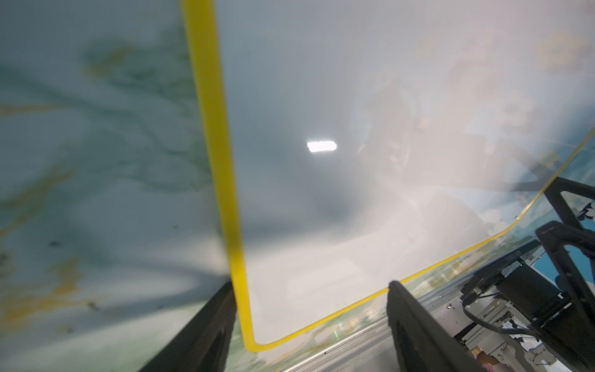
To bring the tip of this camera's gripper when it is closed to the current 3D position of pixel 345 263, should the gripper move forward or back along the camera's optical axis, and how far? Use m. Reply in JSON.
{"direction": "forward", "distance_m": 0.030}

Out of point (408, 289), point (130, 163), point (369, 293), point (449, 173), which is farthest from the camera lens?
point (408, 289)

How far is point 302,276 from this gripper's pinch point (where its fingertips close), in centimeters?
1.8

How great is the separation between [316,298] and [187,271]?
0.089 m

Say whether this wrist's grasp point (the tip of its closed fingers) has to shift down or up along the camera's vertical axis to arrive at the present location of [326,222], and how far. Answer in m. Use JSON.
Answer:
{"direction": "up", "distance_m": 0.030}

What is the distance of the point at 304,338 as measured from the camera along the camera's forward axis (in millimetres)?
164

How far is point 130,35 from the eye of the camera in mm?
37

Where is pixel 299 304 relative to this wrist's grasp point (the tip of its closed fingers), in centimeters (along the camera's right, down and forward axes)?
(-0.5, 2.5, 3.4)

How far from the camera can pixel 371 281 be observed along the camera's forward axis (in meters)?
0.157

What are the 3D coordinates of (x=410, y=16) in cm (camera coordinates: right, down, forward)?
(2.6, -3.7, 5.2)

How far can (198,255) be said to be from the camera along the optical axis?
0.073 meters

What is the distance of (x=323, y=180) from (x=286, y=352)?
158 mm

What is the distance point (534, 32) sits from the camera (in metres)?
0.073

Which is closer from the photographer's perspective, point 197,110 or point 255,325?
point 197,110

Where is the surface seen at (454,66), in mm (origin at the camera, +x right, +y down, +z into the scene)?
(47, -32, 67)

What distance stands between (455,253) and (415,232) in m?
0.124

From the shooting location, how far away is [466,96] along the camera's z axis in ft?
0.252

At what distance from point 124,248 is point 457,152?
132 mm

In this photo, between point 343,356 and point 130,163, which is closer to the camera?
point 130,163

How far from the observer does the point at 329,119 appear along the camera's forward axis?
0.201 feet

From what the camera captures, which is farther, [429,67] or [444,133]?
[444,133]

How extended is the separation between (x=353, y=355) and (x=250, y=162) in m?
0.309

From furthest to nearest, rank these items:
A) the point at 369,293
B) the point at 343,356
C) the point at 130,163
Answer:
the point at 343,356 > the point at 369,293 > the point at 130,163

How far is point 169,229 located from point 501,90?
13.1 cm

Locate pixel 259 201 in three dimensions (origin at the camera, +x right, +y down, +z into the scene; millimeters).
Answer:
(-17, 9, 72)

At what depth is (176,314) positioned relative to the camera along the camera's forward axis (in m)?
0.084

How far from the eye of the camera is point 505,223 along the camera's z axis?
9.84 inches
